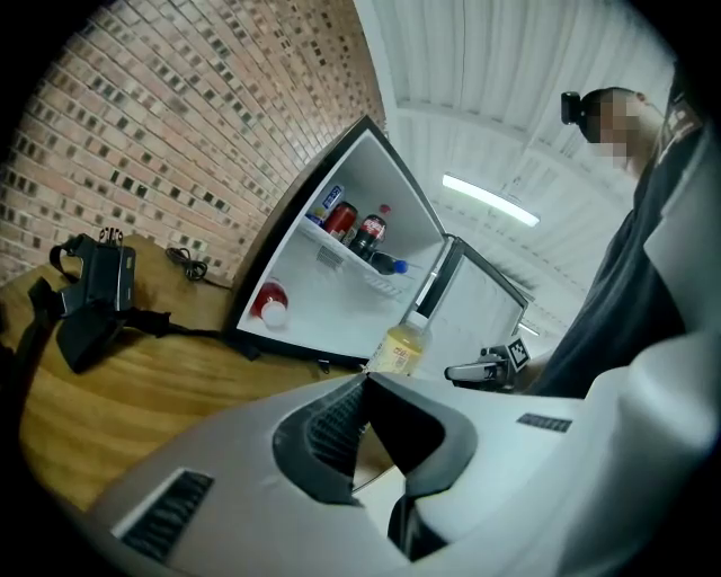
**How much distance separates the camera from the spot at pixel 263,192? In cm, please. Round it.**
Approx. 85 cm

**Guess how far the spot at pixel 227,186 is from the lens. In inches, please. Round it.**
Approx. 27 in

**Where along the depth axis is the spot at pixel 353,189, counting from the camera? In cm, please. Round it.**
Approx. 42 cm

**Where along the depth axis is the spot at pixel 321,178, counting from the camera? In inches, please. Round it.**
Approx. 10 in

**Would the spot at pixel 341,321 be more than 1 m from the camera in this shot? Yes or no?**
No

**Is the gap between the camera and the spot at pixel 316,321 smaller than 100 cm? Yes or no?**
Yes

